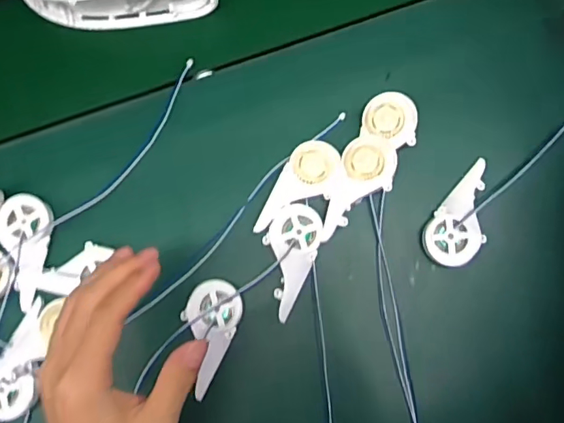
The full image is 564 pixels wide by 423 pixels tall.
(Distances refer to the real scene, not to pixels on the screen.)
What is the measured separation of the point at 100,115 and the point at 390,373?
339 mm

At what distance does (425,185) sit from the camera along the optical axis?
42.7cm

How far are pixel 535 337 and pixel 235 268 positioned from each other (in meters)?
0.260

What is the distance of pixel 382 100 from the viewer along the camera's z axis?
424 millimetres

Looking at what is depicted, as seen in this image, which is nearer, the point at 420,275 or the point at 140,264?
the point at 140,264

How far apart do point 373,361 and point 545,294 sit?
15.8cm

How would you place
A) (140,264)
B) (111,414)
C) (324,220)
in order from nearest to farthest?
(111,414)
(140,264)
(324,220)

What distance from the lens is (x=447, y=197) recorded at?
42.2 centimetres

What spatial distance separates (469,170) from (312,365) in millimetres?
211

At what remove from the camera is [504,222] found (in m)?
0.418

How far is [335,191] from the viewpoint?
415 millimetres

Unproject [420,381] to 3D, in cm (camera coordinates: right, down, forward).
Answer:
(11.3, 13.9, 40.9)

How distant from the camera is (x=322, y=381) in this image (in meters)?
0.412

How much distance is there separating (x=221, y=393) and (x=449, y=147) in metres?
0.284

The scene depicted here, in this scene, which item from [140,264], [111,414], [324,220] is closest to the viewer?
[111,414]

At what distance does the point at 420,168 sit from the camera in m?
0.429

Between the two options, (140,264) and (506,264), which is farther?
(506,264)

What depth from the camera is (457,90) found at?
446 millimetres

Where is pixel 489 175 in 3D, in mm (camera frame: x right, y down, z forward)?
(175, -30, 423)

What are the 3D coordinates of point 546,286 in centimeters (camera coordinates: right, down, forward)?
(22.6, 6.4, 42.8)

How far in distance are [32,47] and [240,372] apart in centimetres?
59.4

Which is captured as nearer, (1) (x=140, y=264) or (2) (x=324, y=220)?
(1) (x=140, y=264)

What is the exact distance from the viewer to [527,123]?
1.412 ft
